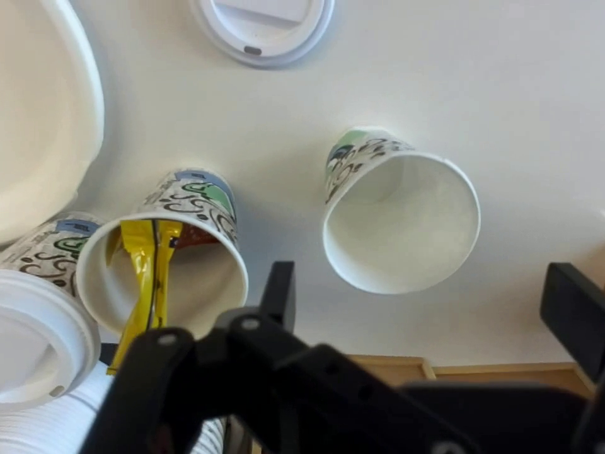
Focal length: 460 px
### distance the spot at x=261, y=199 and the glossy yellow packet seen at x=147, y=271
about 13.1 centimeters

